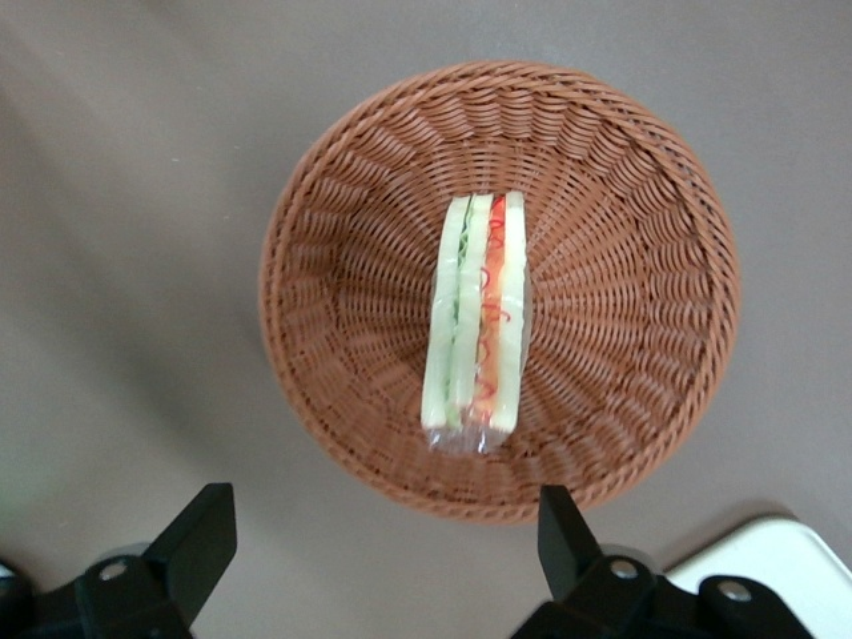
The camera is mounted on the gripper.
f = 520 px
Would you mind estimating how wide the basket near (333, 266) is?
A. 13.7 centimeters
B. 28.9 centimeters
B
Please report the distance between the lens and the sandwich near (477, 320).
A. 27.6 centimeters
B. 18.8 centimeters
A
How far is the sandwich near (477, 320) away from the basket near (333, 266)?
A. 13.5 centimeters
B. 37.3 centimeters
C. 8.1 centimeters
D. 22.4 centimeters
A
